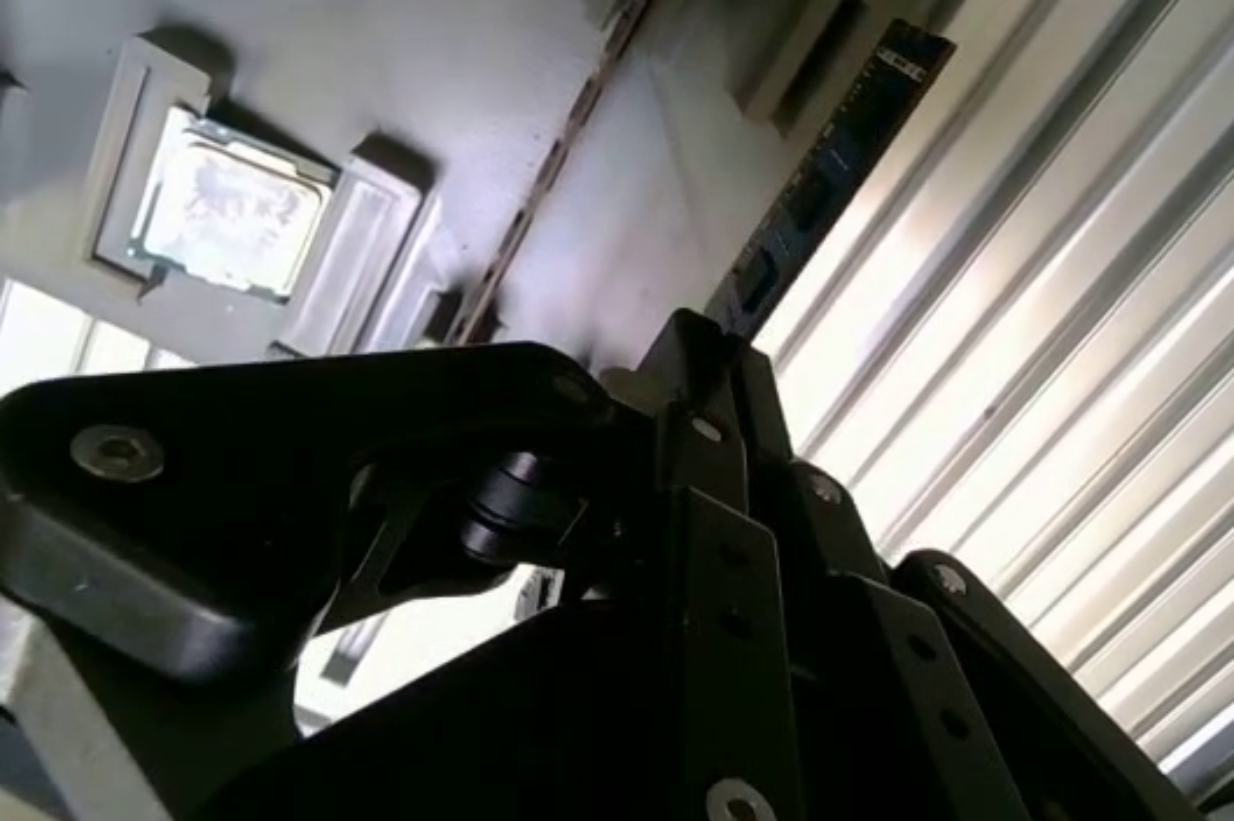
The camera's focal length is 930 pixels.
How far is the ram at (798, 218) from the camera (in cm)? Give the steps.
Actual size ≈ 5.5 cm
Opposite edges: (725, 326), (925, 33)
Apparent size = √((925 - 725)² + (326 - 33)²) = 355 px
Depth = focal length · actual size / apparent size = 930 · 5.5 / 355 = 14.4 cm
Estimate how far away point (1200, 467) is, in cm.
25.4
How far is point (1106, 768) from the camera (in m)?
0.091
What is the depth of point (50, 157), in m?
0.205
